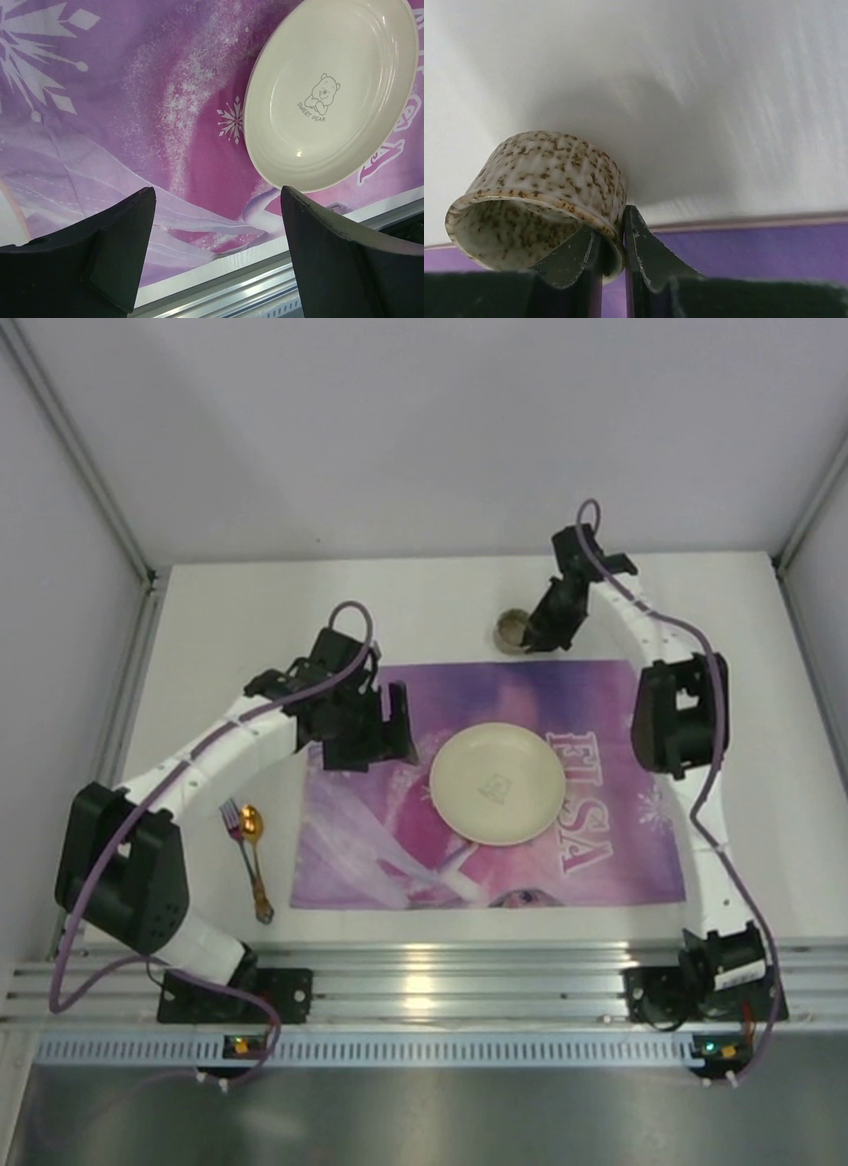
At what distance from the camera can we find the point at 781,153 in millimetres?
109

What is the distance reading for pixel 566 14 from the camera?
0.112 metres

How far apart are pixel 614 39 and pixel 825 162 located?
8.3 cm

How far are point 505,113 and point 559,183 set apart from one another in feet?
0.220

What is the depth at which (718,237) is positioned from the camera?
0.463 feet

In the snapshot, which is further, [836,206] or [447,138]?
[447,138]

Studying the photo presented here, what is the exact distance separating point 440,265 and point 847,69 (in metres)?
0.375

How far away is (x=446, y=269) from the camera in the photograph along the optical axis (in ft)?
1.018

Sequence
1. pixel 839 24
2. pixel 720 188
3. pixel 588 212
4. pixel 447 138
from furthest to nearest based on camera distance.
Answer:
1. pixel 447 138
2. pixel 720 188
3. pixel 588 212
4. pixel 839 24

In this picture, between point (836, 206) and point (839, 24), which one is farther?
point (836, 206)

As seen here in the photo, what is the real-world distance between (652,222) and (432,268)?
1.007ft

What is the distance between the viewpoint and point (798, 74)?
0.309 ft

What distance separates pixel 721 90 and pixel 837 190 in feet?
0.174

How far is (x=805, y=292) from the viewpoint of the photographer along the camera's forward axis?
3.3cm

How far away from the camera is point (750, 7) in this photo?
9.0 centimetres

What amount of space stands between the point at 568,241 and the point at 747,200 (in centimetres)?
7.2

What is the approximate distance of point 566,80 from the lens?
12.8 centimetres

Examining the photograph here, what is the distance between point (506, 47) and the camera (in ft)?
0.428

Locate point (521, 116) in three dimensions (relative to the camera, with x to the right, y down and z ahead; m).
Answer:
(-0.056, -0.021, 0.149)

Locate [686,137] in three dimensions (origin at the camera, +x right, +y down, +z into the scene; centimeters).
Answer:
(2.0, -0.8, 12.1)

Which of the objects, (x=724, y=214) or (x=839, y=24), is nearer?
(x=839, y=24)

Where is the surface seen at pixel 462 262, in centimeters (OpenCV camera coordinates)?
(-16.3, 9.7, 28.0)

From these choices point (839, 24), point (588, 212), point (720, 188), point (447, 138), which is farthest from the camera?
point (447, 138)
